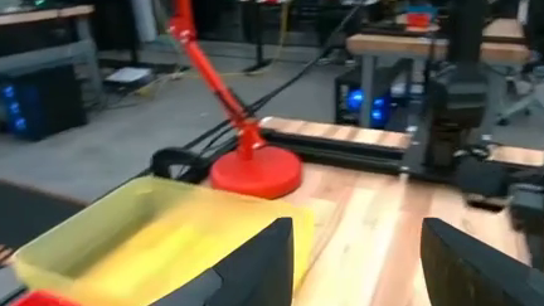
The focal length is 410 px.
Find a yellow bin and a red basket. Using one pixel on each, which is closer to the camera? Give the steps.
Yellow bin: at (135, 246), depth ≈ 50.7 cm
Red basket: at (37, 301), depth ≈ 35.2 cm
Depths: 35.2 < 50.7
Closer to the camera: red basket
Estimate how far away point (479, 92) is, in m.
0.558
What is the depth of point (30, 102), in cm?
282.4
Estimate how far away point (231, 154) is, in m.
0.689
